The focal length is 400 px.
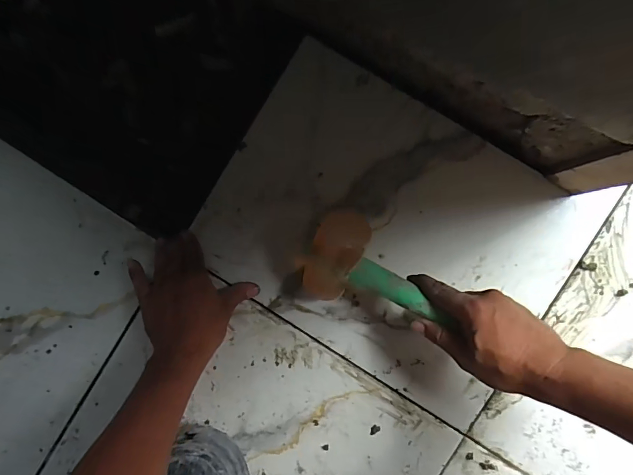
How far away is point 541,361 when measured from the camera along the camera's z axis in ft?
1.05

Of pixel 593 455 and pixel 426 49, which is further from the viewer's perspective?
pixel 593 455

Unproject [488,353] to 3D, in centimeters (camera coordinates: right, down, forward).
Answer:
(14.5, 9.8, 33.8)

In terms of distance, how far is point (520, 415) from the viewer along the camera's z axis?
1.487ft

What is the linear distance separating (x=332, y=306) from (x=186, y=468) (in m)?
0.23

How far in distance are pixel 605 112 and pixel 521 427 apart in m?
0.35

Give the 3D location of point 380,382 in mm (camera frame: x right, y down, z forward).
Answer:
(75, 168, 464)

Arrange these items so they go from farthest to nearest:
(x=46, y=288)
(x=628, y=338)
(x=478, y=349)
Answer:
(x=46, y=288) → (x=628, y=338) → (x=478, y=349)

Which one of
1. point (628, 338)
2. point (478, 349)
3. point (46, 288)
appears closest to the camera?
point (478, 349)

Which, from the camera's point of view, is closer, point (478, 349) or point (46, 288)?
point (478, 349)

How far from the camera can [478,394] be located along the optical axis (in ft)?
1.50

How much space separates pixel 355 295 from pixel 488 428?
215 millimetres

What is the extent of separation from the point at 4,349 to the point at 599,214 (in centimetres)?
72.9

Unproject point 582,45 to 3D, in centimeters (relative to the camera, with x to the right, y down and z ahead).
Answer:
(16.0, -11.5, 24.0)

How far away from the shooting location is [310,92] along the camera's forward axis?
18.39 inches

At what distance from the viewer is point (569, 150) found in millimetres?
387

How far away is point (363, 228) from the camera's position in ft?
1.23

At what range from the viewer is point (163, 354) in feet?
1.22

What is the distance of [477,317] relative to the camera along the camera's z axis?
347mm

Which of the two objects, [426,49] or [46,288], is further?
[46,288]

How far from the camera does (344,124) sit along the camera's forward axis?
1.518 ft

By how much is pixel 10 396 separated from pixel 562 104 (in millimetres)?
677

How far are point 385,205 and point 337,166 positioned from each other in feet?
0.23
